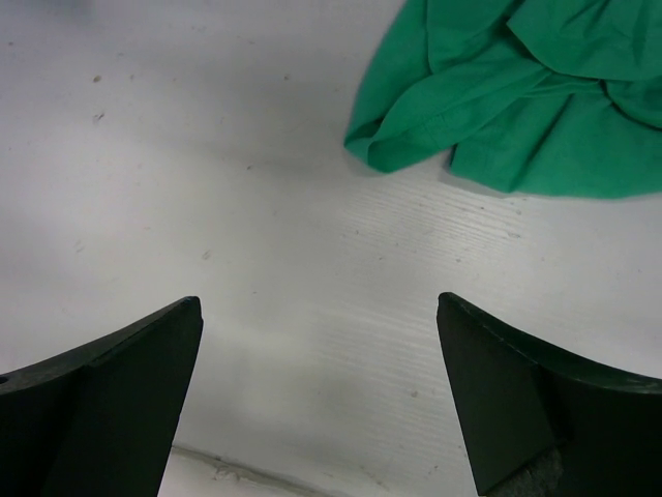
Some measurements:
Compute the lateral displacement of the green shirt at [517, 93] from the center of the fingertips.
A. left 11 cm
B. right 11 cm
B. right 11 cm

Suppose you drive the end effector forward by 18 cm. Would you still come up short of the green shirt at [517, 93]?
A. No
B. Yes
A. No

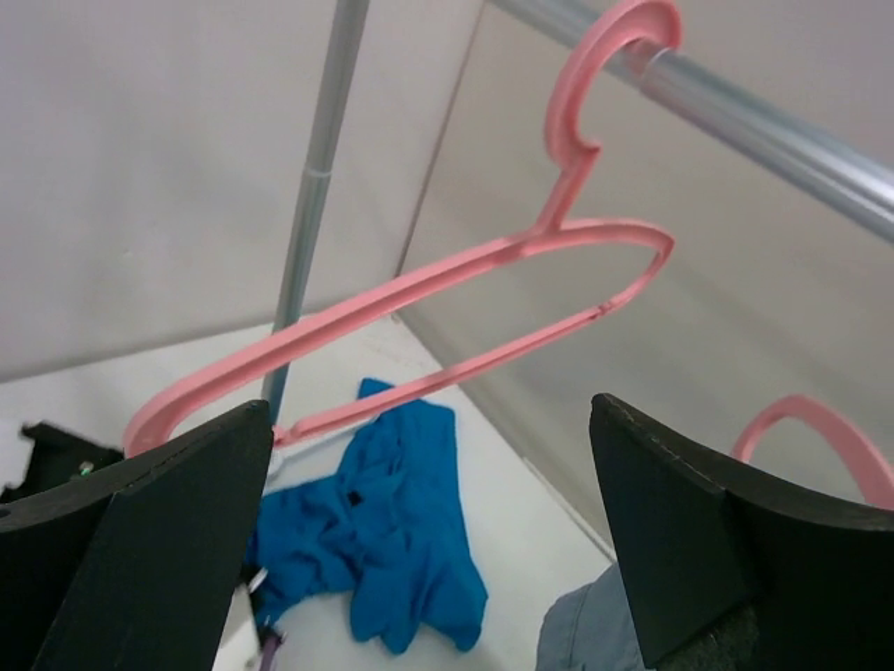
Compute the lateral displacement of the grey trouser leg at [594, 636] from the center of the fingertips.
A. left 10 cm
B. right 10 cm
B. right 10 cm

